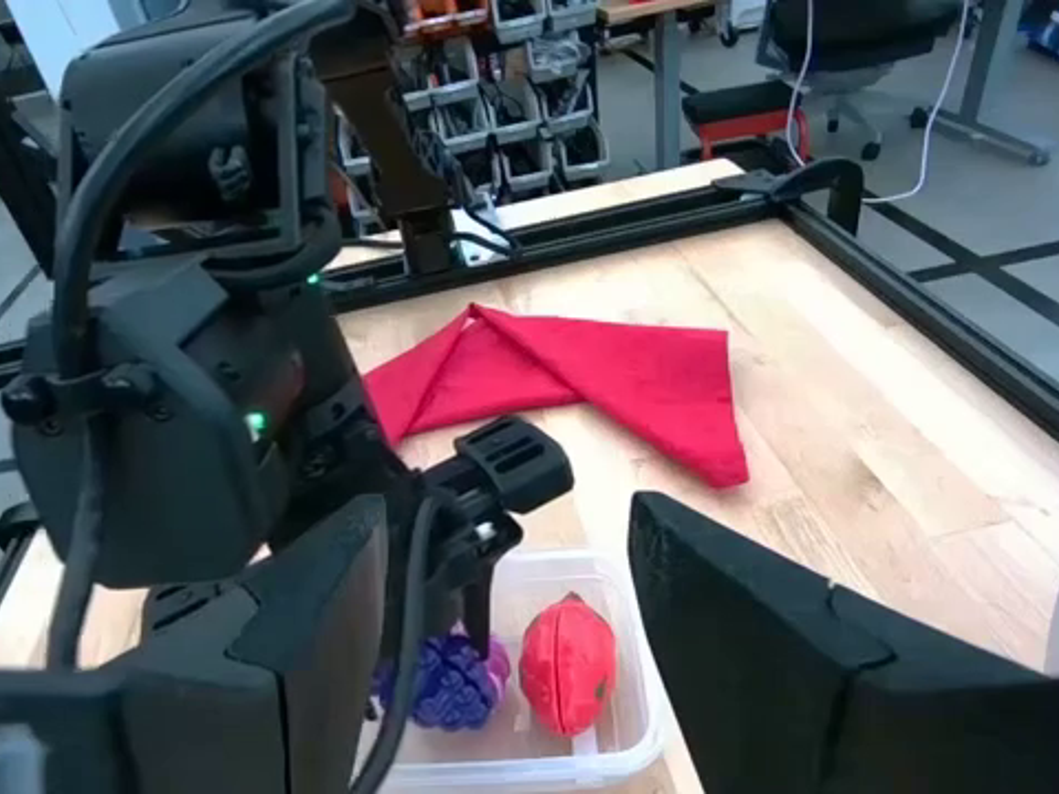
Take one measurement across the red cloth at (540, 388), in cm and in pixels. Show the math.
Real span ≈ 30.0 cm
Endpoints: (374, 370), (732, 410)
Span in pixels = √((732 - 374)² + (410 - 370)²) = 360 px
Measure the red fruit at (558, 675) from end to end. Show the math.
Real span ≈ 5.4 cm
Endpoints: (530, 704), (608, 626)
Span in pixels = √((608 - 530)² + (704 - 626)²) = 110 px
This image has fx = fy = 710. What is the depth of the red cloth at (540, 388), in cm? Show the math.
Distance from the camera = focal length · real span / span in pixels = 710 · 30.0 / 360 = 59.2 cm
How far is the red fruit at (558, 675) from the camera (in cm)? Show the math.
Distance from the camera = focal length · real span / span in pixels = 710 · 5.4 / 110 = 34.9 cm
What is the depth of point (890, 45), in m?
2.74
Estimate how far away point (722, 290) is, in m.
0.66
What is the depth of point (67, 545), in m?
0.17
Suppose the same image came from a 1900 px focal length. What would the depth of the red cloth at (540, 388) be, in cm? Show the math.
Distance from the camera = focal length · real span / span in pixels = 1900 · 30.0 / 360 = 158.3 cm
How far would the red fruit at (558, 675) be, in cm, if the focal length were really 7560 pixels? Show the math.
Distance from the camera = focal length · real span / span in pixels = 7560 · 5.4 / 110 = 371.1 cm
